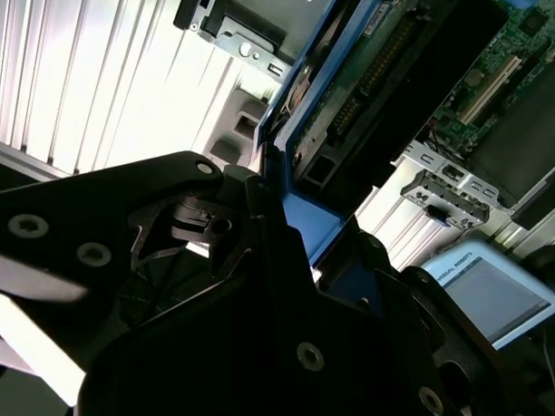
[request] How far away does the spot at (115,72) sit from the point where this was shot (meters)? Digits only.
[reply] 0.453
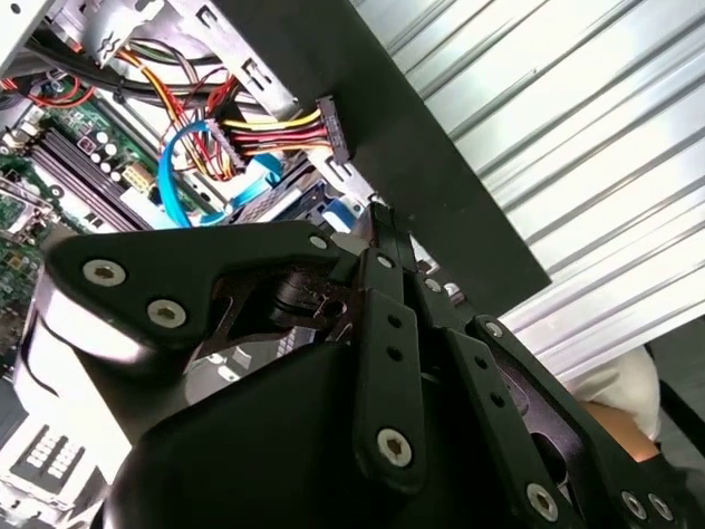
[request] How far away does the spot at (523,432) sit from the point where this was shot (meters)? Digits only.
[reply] 0.080
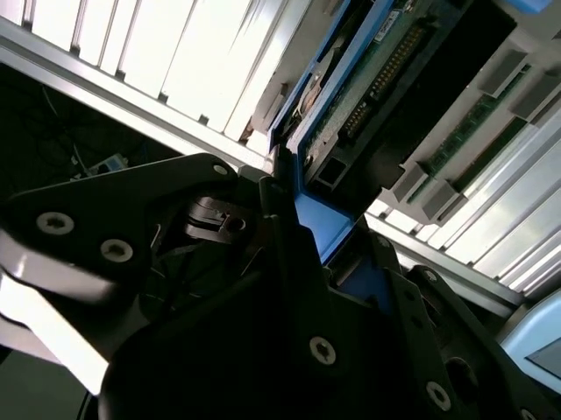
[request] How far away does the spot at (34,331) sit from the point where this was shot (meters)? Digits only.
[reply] 0.069
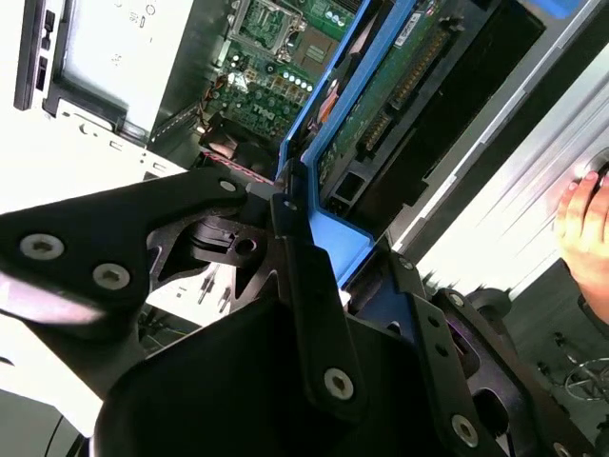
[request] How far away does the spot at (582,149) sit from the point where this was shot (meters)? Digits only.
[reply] 0.450
